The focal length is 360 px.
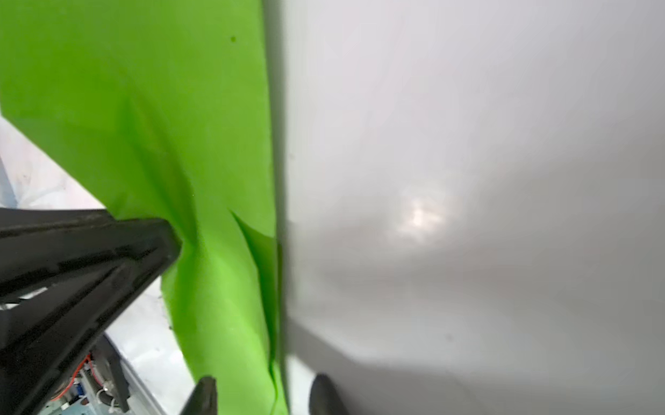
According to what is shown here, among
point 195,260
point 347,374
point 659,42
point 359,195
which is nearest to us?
point 659,42

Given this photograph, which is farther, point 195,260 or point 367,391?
point 195,260

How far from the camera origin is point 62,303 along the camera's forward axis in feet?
0.317

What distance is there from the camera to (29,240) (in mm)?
75

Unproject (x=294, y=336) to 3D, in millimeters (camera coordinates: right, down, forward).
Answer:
(-11, 32, 98)

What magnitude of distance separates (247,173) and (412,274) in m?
0.039

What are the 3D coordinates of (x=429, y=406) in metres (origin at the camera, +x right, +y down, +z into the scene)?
(0.018, 0.036, 0.076)

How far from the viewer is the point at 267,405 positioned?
11.3 cm

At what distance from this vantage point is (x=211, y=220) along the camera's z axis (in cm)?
9.5

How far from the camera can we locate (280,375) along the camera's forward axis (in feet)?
0.360

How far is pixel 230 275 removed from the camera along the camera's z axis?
0.327 ft

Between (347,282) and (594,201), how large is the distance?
0.043m

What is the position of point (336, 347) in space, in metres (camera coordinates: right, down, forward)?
(0.000, 0.031, 0.088)

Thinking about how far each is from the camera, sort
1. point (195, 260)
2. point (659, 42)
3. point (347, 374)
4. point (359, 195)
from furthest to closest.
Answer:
point (195, 260)
point (347, 374)
point (359, 195)
point (659, 42)

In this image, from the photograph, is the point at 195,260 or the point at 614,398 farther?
the point at 195,260

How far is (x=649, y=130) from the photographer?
4.2 centimetres

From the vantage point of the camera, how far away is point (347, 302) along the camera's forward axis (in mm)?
80

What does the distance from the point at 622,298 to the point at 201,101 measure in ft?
0.246

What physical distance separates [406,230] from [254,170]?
34 mm

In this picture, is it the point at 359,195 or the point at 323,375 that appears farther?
the point at 323,375

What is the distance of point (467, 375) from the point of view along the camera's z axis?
0.068 metres
